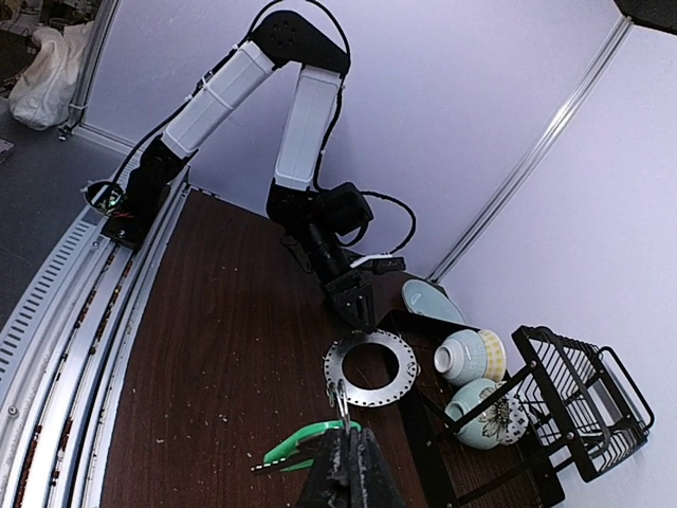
Operator: does the point at column 373, row 126 exceed 40 cm in distance from the camera
Robot: Yes.
Operator: depth of the point at column 352, row 199
(in centimeters) Digits only.
Robot: 53.5
Operator: The point at column 332, row 489 and the point at column 318, row 272: which of them is farther from the lens?
Robot: point at column 318, row 272
Operator: For this image, determine the depth of the point at column 542, row 103. (in centimeters) Digits only.
Robot: 75.1
Operator: Estimate the distance from the camera to the point at column 219, row 235. (in centimeters) Digits only.
Robot: 62.6
Operator: Tell me the distance between the camera and the point at column 519, row 46. (in centimeters) Digits only.
Robot: 65.9
